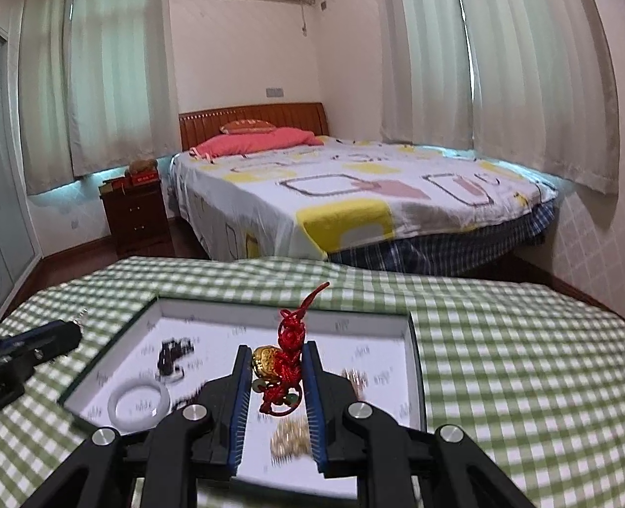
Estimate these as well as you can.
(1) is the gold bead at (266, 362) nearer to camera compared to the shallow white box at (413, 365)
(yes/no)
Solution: Yes.
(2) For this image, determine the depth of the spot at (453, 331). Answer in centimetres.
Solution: Depth: 33.8 cm.
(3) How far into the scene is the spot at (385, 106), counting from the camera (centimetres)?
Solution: 197.8 cm.
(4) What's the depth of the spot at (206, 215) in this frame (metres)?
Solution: That's 1.186 m.
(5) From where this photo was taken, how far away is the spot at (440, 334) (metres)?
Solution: Close to 0.336 m.
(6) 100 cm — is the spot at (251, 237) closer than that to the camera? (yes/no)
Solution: Yes.
